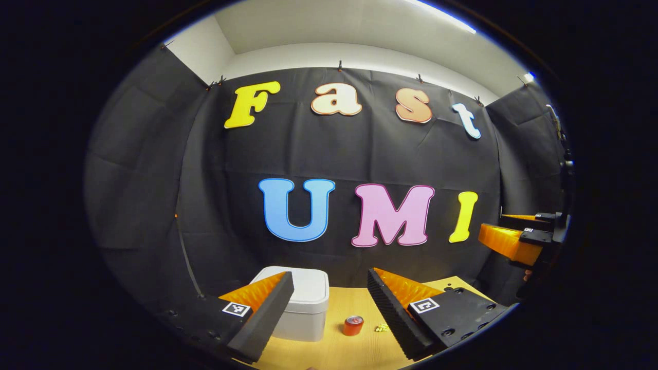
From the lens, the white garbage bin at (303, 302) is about 0.282 meters away.
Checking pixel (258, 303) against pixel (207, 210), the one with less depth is pixel (258, 303).
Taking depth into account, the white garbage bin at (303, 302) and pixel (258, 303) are 0.293 meters apart.
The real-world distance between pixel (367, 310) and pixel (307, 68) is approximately 1.430 meters.
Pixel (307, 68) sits 0.694 meters from the camera.
